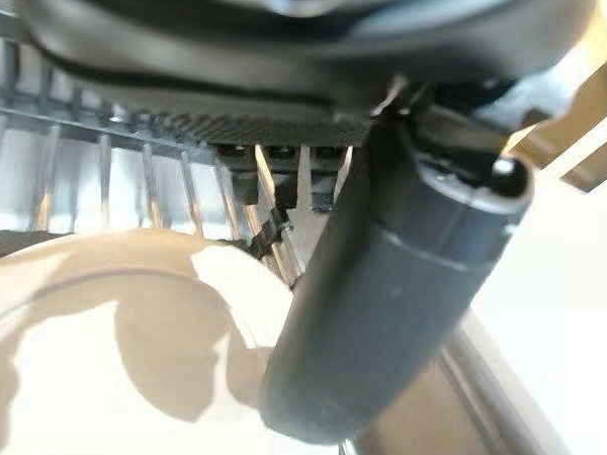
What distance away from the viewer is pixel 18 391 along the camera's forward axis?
0.131 meters

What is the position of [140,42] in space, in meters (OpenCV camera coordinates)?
(-0.023, -0.026, 0.046)

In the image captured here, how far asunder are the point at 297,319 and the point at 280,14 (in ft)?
0.189

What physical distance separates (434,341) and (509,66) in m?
0.050

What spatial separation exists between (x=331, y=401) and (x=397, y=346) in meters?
0.026

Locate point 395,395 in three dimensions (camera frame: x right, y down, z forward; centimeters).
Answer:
(2.2, 4.0, 7.0)

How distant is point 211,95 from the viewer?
0.055m

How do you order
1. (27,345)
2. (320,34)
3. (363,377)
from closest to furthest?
(320,34)
(363,377)
(27,345)

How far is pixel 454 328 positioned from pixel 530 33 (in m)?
0.051

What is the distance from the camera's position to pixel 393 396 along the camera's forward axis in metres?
0.071

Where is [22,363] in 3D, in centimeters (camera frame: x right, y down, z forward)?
(-12.1, 5.9, 13.7)

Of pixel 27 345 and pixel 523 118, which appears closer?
pixel 523 118

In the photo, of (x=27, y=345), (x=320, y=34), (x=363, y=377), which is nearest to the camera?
(x=320, y=34)

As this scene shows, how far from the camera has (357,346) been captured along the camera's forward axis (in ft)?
0.205

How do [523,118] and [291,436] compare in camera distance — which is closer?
[523,118]

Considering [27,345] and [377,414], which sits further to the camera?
[27,345]

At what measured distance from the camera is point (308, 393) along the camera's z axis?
74 mm

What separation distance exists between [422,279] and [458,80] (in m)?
0.033

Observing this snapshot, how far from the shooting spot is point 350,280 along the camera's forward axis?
58mm

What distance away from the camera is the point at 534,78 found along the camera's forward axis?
48 millimetres

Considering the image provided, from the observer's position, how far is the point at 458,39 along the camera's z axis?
42 millimetres

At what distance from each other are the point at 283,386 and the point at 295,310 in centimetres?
2.3

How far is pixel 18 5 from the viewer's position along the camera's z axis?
0.044 meters
